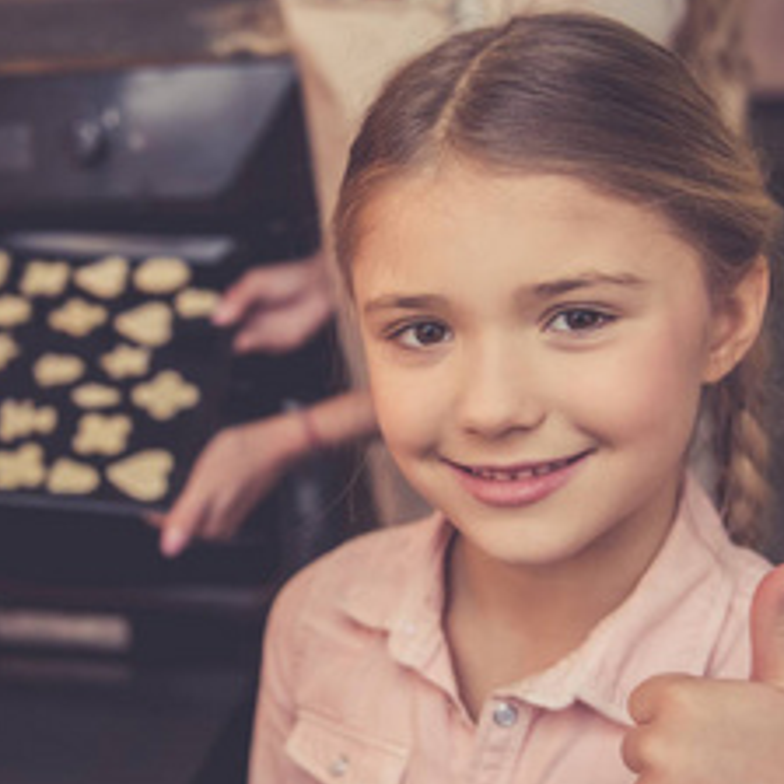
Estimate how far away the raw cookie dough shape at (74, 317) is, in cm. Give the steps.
Opposite edges: (48, 318), (107, 317)
Real span: about 6.6 cm
Span in the image = sqrt((107 - 48)^2 + (318 - 317)^2) = 59 px
Focal length: about 1320 px
Distance = focal length * real span / span in the image = 1320 * 6.6 / 59 = 147.7 cm
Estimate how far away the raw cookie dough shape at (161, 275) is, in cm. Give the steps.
Opposite edges: (132, 276), (191, 276)
Real span: about 6.6 cm
Span in the image = 191 - 132 = 59 px
Distance = focal length * real span / span in the image = 1320 * 6.6 / 59 = 147.7 cm
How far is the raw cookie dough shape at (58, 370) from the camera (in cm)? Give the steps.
Opposite edges: (32, 371), (85, 367)
Real span: about 5.8 cm
Span in the image = sqrt((85 - 32)^2 + (371 - 367)^2) = 53 px
Distance = focal length * real span / span in the image = 1320 * 5.8 / 53 = 144.5 cm
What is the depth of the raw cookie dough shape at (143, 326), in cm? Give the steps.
Opposite edges: (114, 324), (172, 324)
Real span: about 6.3 cm
Span in the image = 172 - 114 = 58 px
Distance = focal length * real span / span in the image = 1320 * 6.3 / 58 = 143.4 cm
